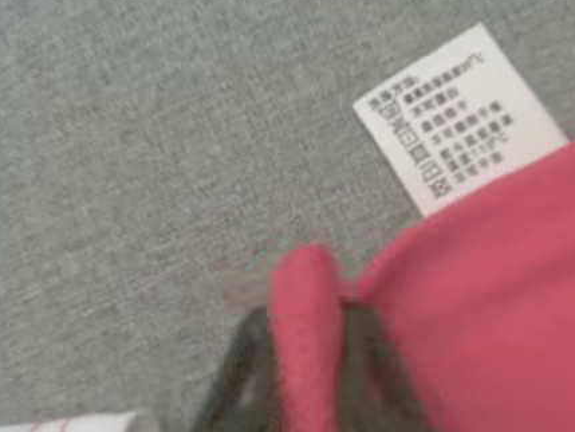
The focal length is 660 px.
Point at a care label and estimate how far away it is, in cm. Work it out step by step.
Position in the image: (456, 117)
Edge pixels: (390, 165), (524, 81)
Size in the image = √((524 - 390)² + (165 - 81)²) = 158 px
Real size ≈ 2.6 cm
Distance = focal length · real size / size in the image = 660 · 2.6 / 158 = 10.9 cm
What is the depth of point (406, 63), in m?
0.11
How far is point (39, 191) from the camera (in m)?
0.12
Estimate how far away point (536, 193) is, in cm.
10.4
